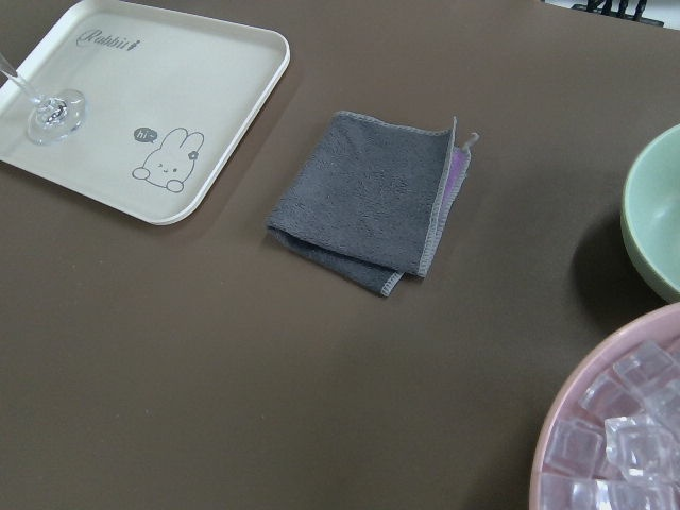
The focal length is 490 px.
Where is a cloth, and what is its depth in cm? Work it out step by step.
Pixel: (364, 207)
Edge pixels: (312, 154), (445, 221)
Apparent span = sqrt((445 - 312)^2 + (221 - 154)^2) = 149 px
True span: about 12.0 cm
Depth = focal length * true span / apparent span = 490 * 12.0 / 149 = 39.5 cm
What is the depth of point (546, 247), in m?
0.339
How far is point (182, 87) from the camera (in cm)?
48.4
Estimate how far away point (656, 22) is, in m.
0.492
